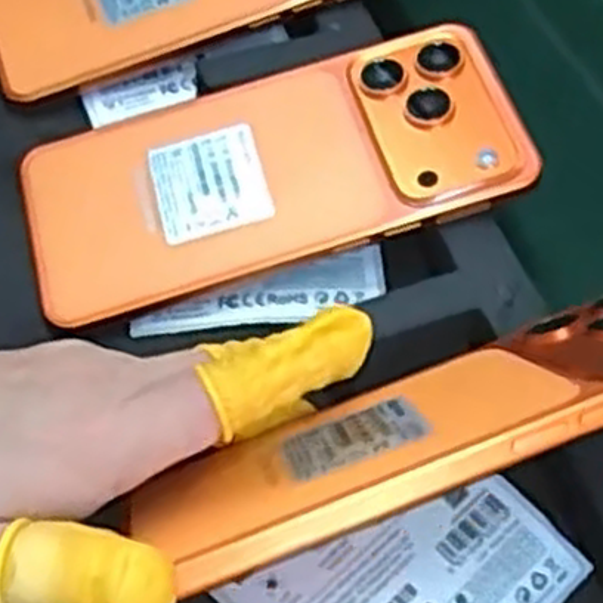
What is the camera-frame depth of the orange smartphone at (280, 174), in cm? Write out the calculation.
Edge pixels: (31, 250), (513, 102)
True span across the view: about 16.8 cm
Span in the image = sqrt((513 - 31)^2 + (250 - 102)^2) = 504 px
Focal length: about 1080 px
Depth = focal length * true span / span in the image = 1080 * 16.8 / 504 = 36.0 cm
